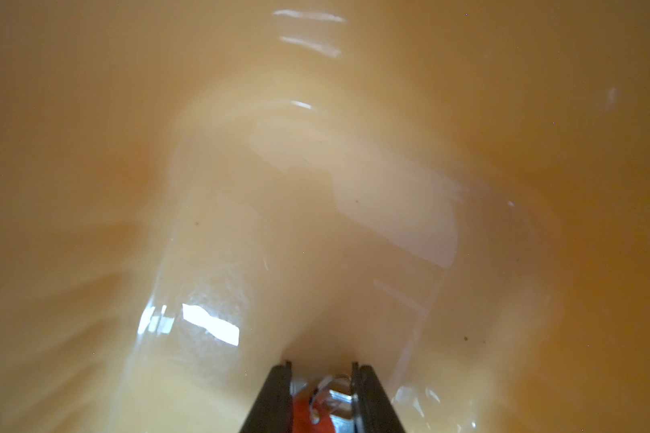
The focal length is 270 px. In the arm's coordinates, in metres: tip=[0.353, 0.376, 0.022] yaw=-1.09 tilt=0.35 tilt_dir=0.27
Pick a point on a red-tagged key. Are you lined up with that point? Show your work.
Red-tagged key: at (314, 430)
Where the gripper would land: (328, 371)
Offset right in the picture ≈ -0.006 m
Offset up in the picture ≈ -0.015 m
Picture right, in the arm's axes = (cos(yaw), sin(yaw)) = (cos(-1.09), sin(-1.09)) = (0.462, -0.887)
Picture up, in the arm's axes = (-sin(yaw), cos(yaw)) = (0.887, 0.462)
Move = offset right * picture right + offset up * picture up = -0.006 * (0.462, -0.887) + (-0.015) * (0.887, 0.462) = (-0.016, -0.002) m
Goal = tip + move = (0.353, 0.376) + (-0.016, -0.002) = (0.337, 0.374) m
Length of the move = sqrt((-0.016)^2 + (-0.002)^2) = 0.016 m
Lined up (within 0.02 m)? 0.016 < 0.02, so yes
